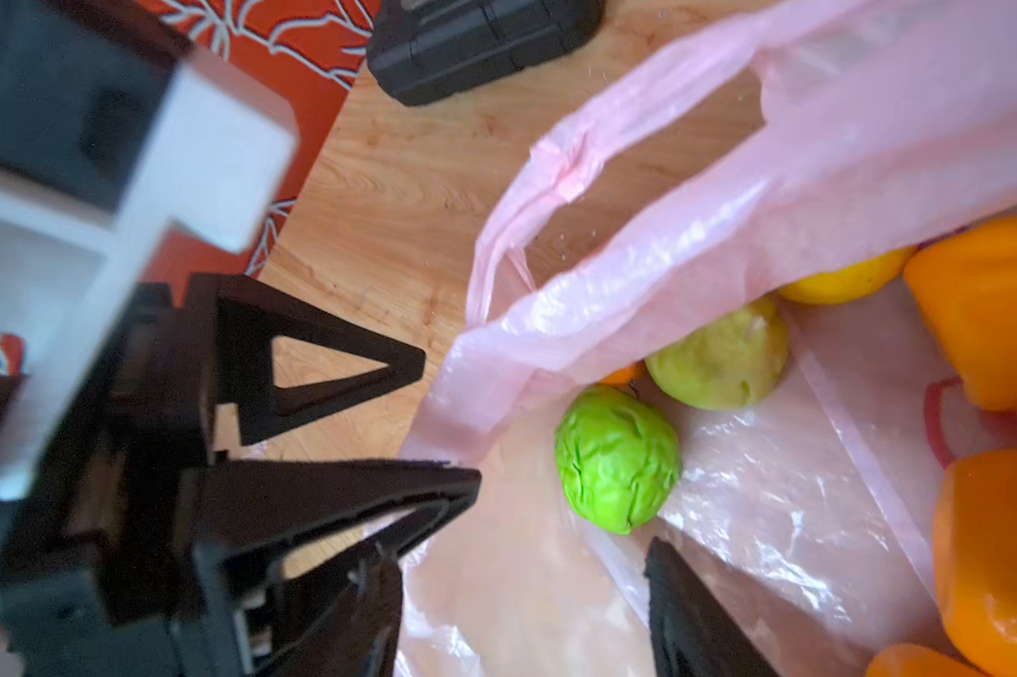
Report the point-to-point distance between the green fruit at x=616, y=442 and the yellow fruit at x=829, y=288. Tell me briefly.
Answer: Somewhere around 12 cm.
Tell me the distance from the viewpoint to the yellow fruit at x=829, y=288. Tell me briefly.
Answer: The camera is 20 cm from the yellow fruit at x=829, y=288.
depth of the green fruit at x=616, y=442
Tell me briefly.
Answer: Roughly 21 cm.
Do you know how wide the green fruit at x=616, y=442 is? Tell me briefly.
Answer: I'd estimate 6 cm.
